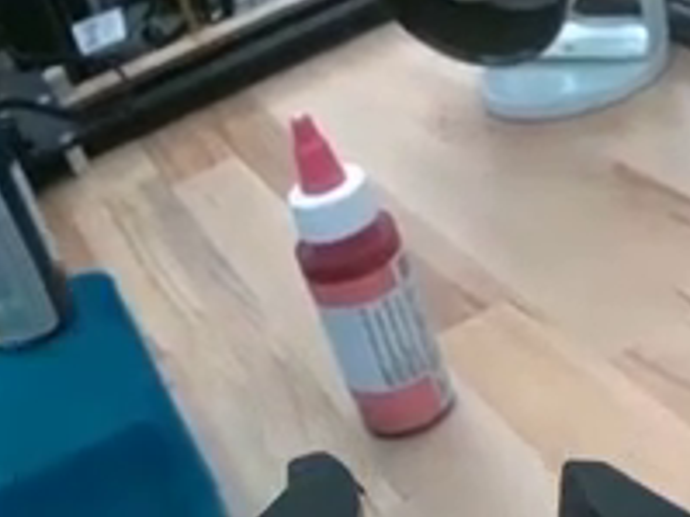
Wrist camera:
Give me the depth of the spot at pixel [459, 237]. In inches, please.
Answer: 20.0in
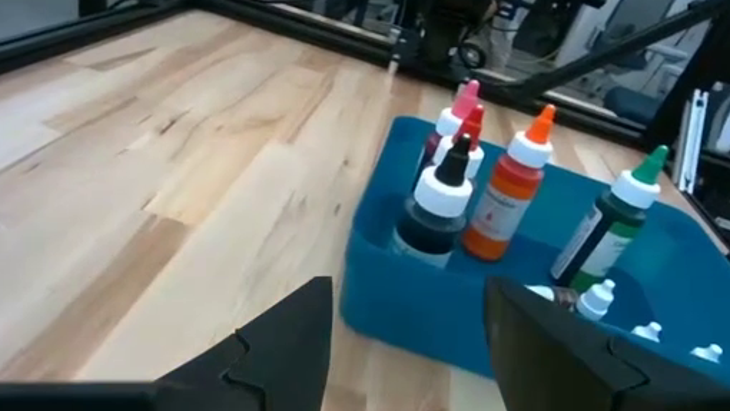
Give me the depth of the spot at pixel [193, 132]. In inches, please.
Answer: 16.0in
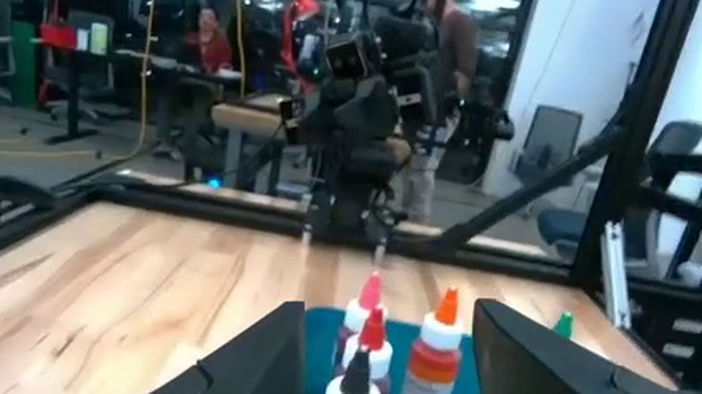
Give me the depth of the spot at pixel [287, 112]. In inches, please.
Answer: 25.1in
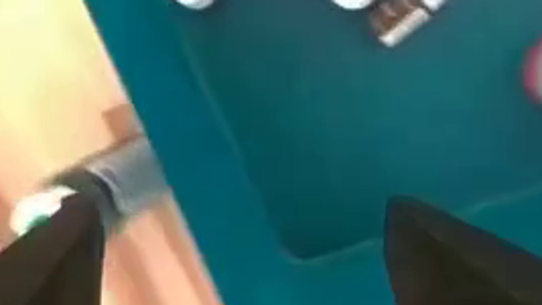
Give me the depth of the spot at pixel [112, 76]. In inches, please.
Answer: 12.5in
